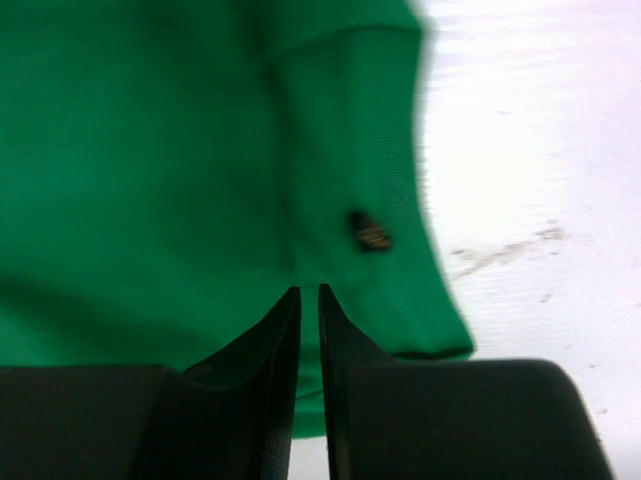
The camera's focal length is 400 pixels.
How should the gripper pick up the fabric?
Pinch a fold or edge, then lift gently.
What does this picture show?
A black two-fingered gripper is above a green cloth with a small dark mark on it, lying on a white, scuffed surface.
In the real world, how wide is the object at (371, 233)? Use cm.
about 1.1 cm
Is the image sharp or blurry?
Somewhat blurry
